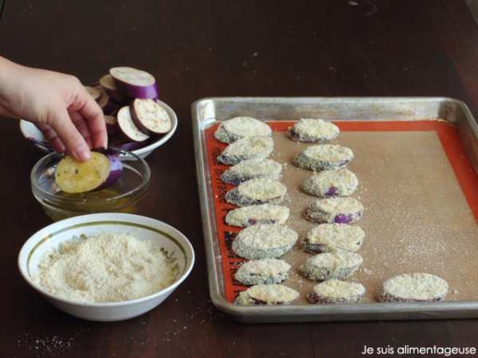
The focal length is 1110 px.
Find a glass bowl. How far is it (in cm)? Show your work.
Position in the image: (91, 200)
Edges: (33, 193), (148, 185)
Span in pixels = √((148 - 33)² + (193 - 185)²) = 115 px
Actual span ≈ 13.2 cm
Depth = focal length · actual span / span in pixels = 1110 · 13.2 / 115 = 127.4 cm
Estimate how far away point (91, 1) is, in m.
1.831
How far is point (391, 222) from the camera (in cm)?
134.6
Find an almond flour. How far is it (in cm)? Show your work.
Position in the image: (105, 269)
Edges: (35, 275), (170, 267)
Span in pixels = √((170 - 35)² + (275 - 267)²) = 135 px
Actual span ≈ 14.3 cm
Depth = focal length · actual span / span in pixels = 1110 · 14.3 / 135 = 117.6 cm
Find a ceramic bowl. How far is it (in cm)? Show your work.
Position in the image: (98, 227)
Edges: (18, 261), (193, 258)
Span in pixels = √((193 - 18)² + (261 - 258)²) = 175 px
Actual span ≈ 18.8 cm
Depth = focal length · actual span / span in pixels = 1110 · 18.8 / 175 = 119.2 cm
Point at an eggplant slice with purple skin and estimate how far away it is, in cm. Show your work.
Position in the image: (89, 171)
Edges: (55, 180), (121, 162)
Span in pixels = √((121 - 55)² + (180 - 162)²) = 68 px
Actual span ≈ 7.9 cm
Depth = focal length · actual span / span in pixels = 1110 · 7.9 / 68 = 129.0 cm
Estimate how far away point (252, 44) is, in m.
1.746
